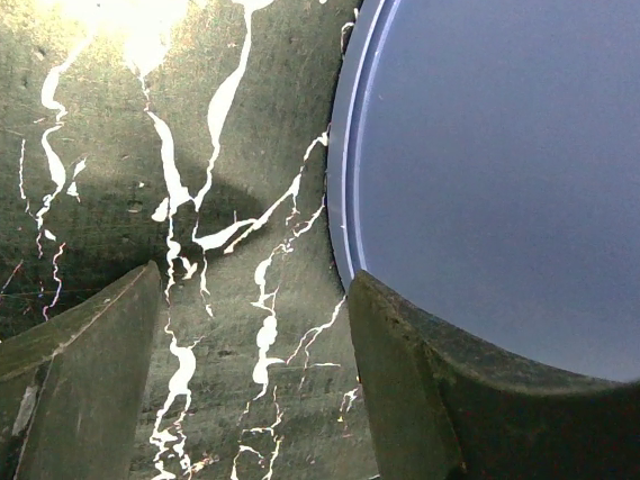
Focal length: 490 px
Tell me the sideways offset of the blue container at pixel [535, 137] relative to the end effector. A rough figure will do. right 3 inches
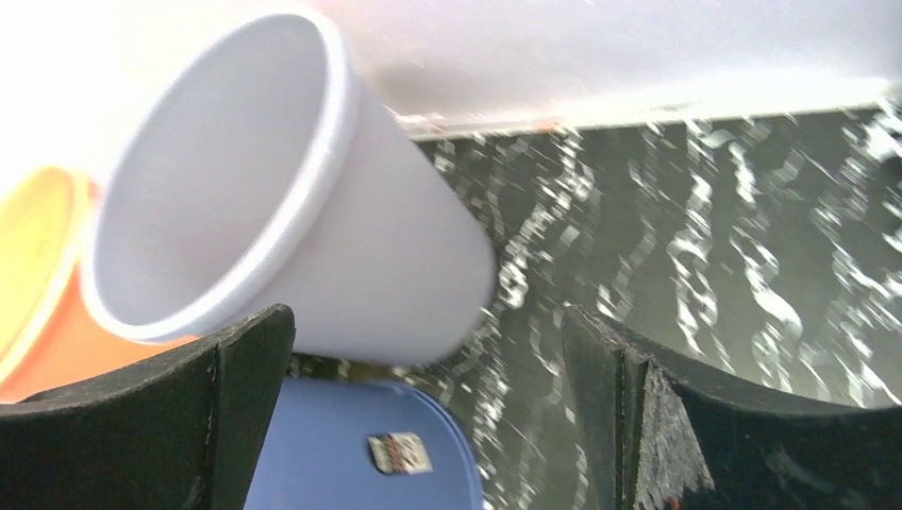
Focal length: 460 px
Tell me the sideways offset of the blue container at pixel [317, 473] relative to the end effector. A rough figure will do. left 3 inches
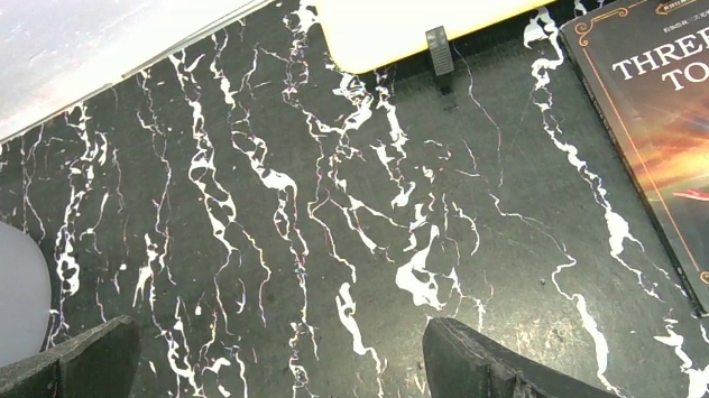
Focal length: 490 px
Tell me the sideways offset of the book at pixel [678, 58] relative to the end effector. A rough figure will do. right 10 inches
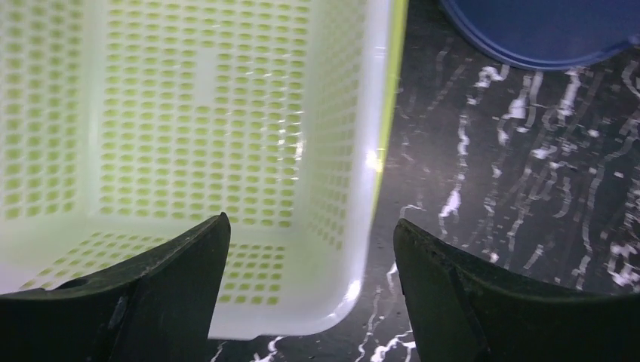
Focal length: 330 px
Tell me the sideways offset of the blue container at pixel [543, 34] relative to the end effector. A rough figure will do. right 7 inches
